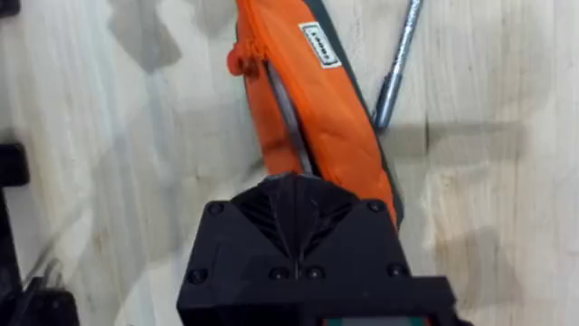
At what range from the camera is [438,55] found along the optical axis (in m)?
0.261

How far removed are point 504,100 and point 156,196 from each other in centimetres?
32.0

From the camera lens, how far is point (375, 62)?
271 millimetres

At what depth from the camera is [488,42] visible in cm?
25.2

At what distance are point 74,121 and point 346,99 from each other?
11.18 inches

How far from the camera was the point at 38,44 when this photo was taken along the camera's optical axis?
0.336m

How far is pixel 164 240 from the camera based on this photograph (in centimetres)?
33.6

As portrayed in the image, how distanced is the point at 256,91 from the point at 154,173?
16.7cm

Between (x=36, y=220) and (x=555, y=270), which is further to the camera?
(x=36, y=220)

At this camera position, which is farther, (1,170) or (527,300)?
(1,170)

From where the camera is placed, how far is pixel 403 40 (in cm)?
25.9

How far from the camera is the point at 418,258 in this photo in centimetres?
28.5

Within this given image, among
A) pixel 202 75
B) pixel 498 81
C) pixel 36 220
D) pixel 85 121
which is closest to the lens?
pixel 498 81

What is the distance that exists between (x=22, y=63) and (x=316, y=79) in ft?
1.069

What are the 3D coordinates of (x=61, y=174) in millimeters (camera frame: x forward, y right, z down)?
(352, -246, 17)

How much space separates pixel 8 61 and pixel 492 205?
48.7 cm

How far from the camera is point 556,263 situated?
0.264 meters

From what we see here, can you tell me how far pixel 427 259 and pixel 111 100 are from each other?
1.086ft

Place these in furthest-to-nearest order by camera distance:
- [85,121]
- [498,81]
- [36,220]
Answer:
[36,220] > [85,121] > [498,81]

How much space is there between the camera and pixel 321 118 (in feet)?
0.667

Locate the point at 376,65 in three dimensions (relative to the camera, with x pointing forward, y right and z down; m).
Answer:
(0.271, 0.068, -0.076)

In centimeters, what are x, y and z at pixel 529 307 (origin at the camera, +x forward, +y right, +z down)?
(27.2, 19.5, 12.3)

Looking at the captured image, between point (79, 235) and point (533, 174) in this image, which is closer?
point (533, 174)
